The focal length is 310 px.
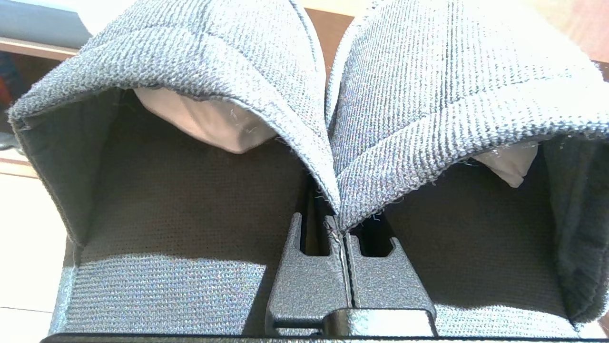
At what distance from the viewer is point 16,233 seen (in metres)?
0.782

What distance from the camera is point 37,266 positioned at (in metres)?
0.734

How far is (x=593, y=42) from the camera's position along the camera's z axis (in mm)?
574

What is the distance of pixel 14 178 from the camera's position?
895 millimetres

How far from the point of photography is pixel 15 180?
0.890 meters

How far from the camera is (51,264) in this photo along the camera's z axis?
0.740 meters

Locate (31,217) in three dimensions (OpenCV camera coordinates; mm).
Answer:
(-738, 124, 816)

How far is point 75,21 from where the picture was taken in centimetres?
62.4

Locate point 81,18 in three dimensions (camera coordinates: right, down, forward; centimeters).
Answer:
(-45.0, -30.8, 61.0)

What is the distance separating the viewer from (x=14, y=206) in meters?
0.833

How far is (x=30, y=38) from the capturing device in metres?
0.647
